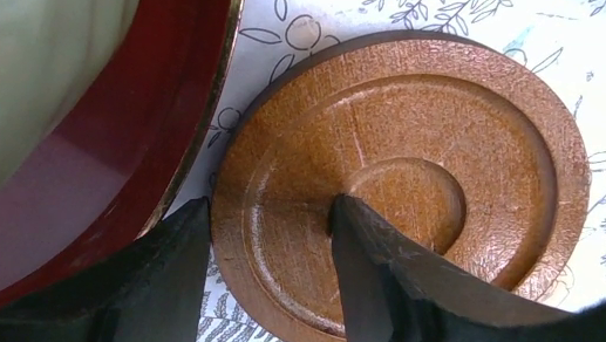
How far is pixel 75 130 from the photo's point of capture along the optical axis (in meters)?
0.13

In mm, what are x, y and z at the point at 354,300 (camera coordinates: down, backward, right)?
(26, -105, 10)

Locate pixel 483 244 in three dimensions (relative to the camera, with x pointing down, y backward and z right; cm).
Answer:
(2.2, -15.7, 5.4)

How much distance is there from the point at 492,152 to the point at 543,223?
30 mm

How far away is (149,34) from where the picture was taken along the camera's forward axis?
12.2cm

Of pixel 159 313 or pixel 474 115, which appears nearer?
pixel 159 313

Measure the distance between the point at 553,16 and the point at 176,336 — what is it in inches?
4.86

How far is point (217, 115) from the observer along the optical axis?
0.461ft

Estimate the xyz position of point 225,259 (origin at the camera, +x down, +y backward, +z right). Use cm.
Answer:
(2.6, -14.9, -2.3)

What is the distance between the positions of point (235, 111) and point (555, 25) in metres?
0.09

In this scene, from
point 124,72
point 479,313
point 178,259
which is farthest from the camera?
point 124,72

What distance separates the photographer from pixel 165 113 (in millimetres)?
128

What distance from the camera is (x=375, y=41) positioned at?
130 mm

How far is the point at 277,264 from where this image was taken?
0.15 meters

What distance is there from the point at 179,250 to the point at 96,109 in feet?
0.17

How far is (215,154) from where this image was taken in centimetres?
14.5

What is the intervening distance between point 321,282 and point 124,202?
64mm

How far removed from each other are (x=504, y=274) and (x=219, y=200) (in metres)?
0.09

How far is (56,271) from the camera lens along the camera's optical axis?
0.15 m

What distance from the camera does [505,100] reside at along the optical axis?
13.7 cm

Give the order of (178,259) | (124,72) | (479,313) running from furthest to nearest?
(124,72) > (178,259) > (479,313)

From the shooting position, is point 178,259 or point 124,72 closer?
point 178,259

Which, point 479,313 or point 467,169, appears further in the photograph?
point 467,169
